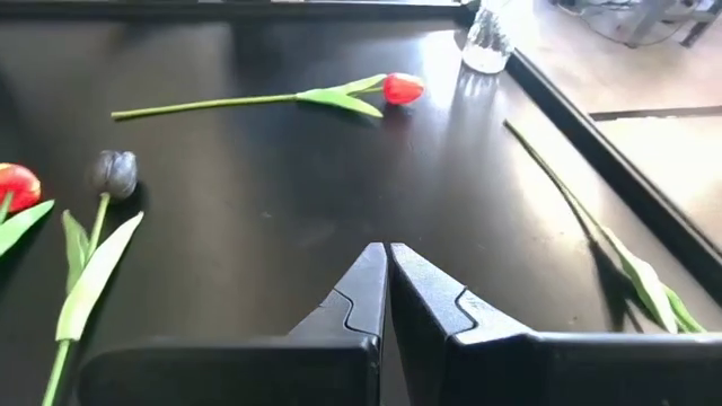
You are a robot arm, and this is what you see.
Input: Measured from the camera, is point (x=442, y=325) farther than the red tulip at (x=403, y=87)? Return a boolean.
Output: false
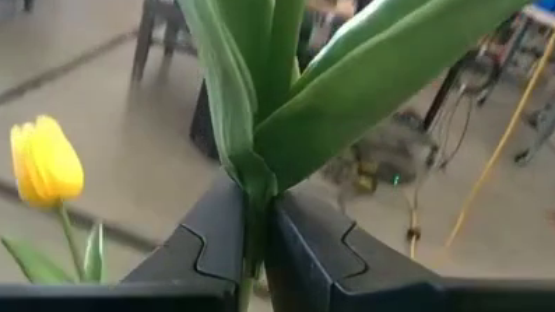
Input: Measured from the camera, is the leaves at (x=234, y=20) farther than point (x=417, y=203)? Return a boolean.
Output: false
